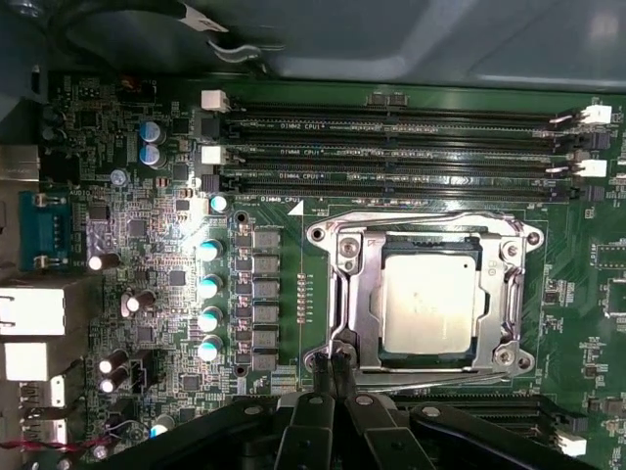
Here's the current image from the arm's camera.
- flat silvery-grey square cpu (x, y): (429, 298)
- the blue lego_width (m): Not in frame.
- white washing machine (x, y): Can't see any white washing machine.
